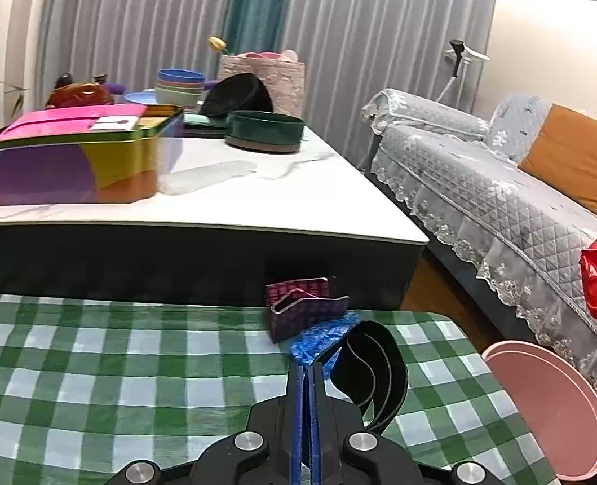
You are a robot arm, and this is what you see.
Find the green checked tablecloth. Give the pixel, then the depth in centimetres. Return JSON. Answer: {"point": [80, 386], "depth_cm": 23}
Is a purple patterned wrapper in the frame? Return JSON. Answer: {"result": true}
